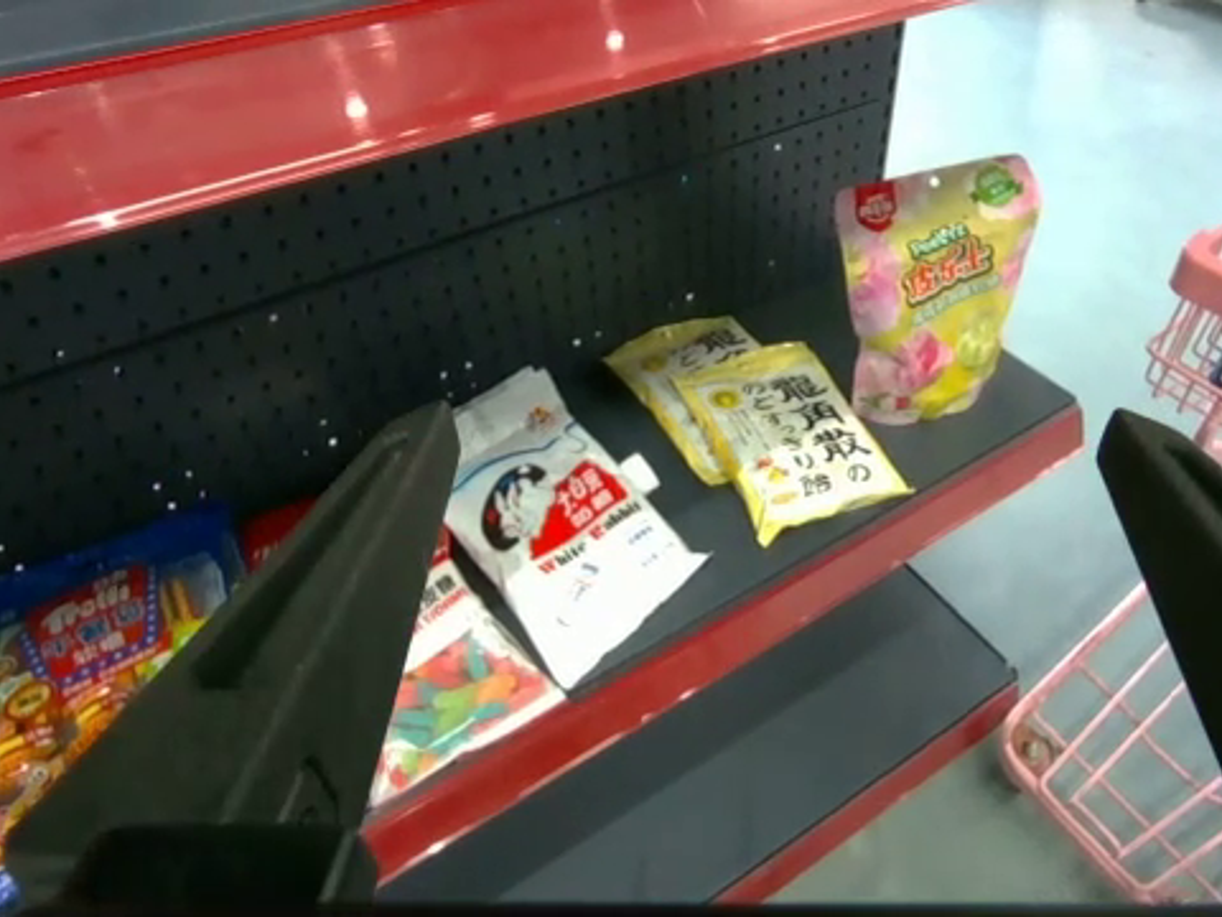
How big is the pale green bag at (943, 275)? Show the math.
True size ≈ 20.2 cm
Edge pixels: (934, 169), (956, 412)
Size in pixels = √((956 − 934)² + (412 − 169)²) = 244 px
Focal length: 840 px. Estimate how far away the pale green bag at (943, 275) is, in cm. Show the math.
Distance from the camera = focal length × true size / size in pixels = 840 × 20.2 / 244 = 69.5 cm
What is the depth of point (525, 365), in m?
0.736
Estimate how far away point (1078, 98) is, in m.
2.507
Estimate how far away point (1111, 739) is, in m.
1.017
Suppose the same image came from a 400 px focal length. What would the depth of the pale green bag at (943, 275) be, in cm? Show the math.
Distance from the camera = focal length × true size / size in pixels = 400 × 20.2 / 244 = 33.1 cm
